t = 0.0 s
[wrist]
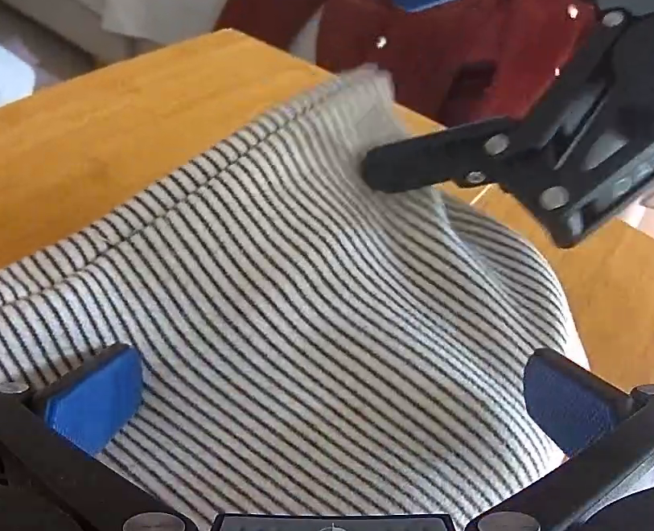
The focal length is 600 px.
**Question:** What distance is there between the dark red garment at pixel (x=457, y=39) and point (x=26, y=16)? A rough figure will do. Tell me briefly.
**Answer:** Somewhere around 155 cm.

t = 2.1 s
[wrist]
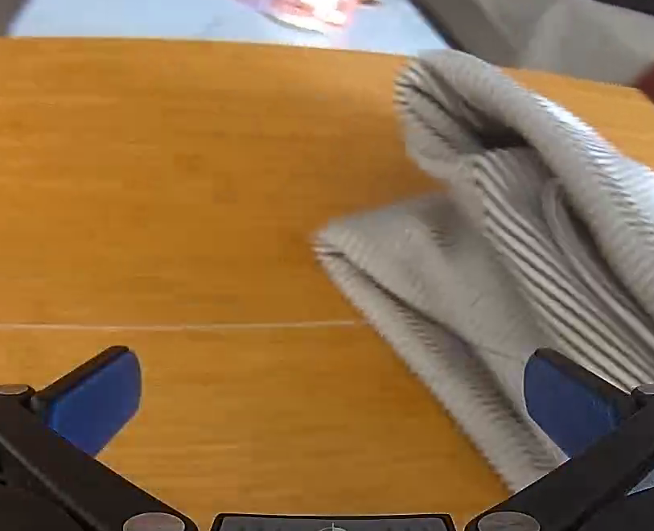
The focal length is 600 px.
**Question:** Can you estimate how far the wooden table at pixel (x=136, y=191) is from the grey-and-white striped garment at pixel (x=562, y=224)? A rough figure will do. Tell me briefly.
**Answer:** About 20 cm.

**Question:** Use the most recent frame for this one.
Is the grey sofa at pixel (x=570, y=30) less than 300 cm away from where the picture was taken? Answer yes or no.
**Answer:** Yes

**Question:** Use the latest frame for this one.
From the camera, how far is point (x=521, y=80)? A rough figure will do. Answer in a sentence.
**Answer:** It's about 48 cm away.

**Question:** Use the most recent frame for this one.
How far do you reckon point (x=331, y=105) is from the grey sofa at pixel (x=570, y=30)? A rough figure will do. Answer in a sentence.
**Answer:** They're about 108 cm apart.

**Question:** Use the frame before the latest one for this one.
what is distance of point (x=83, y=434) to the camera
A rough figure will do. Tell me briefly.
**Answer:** 11 cm or so.

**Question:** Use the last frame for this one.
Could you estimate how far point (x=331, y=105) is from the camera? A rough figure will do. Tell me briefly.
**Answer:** 38 cm.

